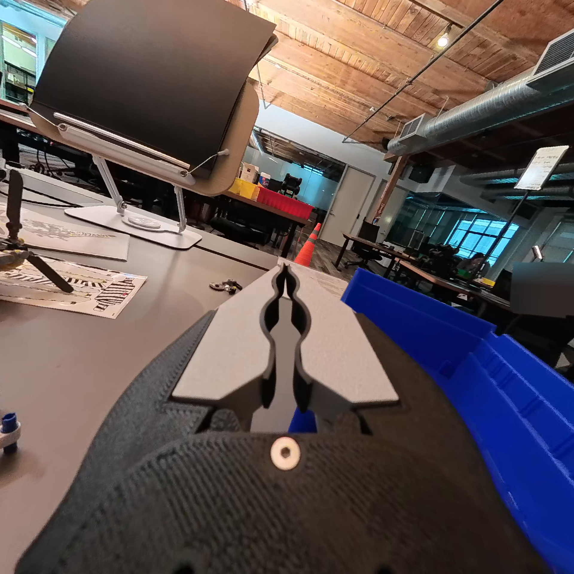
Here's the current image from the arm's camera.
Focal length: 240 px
From the lens, the spot at pixel x=10, y=91 is about 15.4 feet away.
From the lens, the spot at pixel x=537, y=464 is about 0.7 feet away.
From the viewpoint of this photo, the spot at pixel x=297, y=248 is 16.2 feet away.
